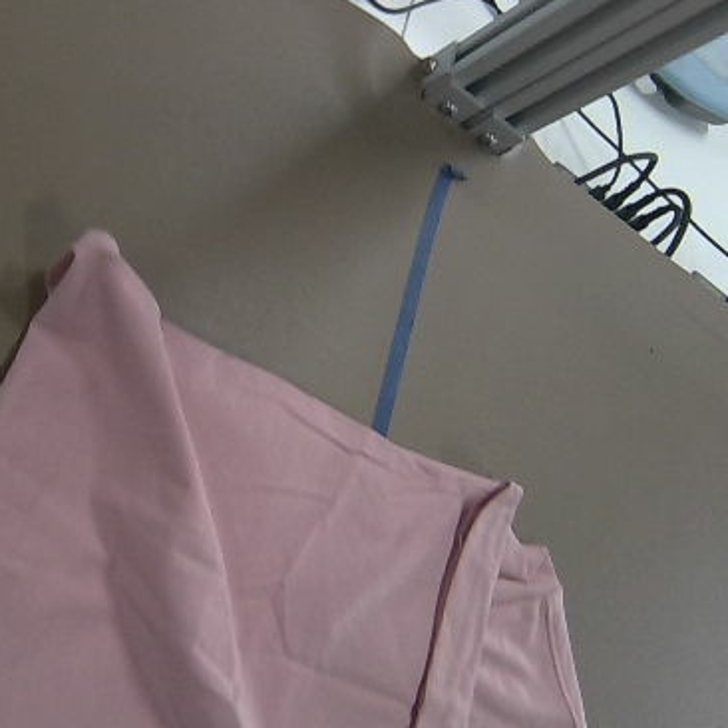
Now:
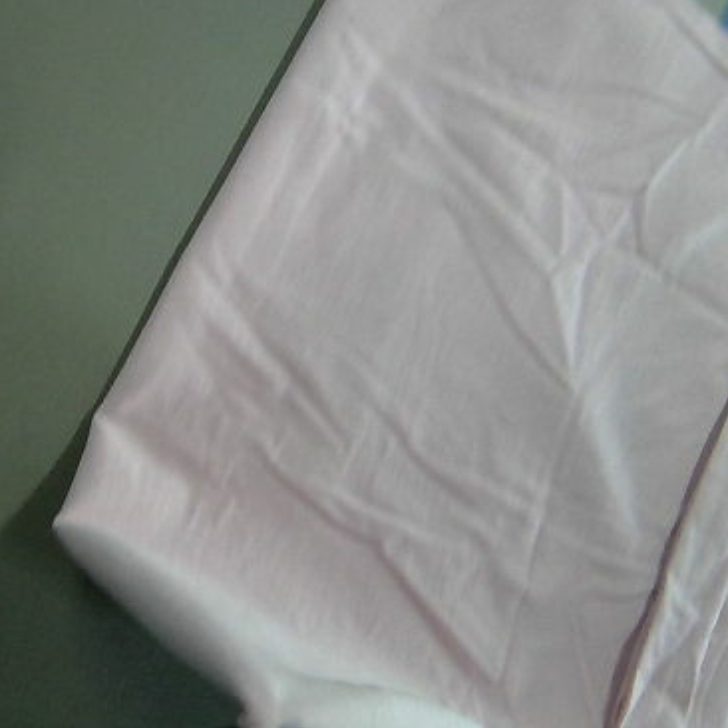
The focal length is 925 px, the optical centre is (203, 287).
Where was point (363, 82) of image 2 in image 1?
out of view
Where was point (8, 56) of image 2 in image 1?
out of view
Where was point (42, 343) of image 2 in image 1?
out of view
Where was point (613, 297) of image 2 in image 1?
out of view
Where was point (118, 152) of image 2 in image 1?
out of view
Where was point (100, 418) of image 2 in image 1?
out of view
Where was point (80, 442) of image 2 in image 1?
out of view
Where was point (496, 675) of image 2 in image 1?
out of view
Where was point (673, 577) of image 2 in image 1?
out of view
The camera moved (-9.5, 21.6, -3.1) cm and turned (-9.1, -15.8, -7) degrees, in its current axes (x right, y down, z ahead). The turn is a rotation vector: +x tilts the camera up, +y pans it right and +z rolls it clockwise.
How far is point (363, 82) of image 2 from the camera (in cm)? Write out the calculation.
In image 1: out of view, so can't triangulate
Depth by eye ≈ 36.2 cm
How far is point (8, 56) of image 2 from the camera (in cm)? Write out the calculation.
In image 1: out of view, so can't triangulate
Depth by eye ≈ 32.3 cm
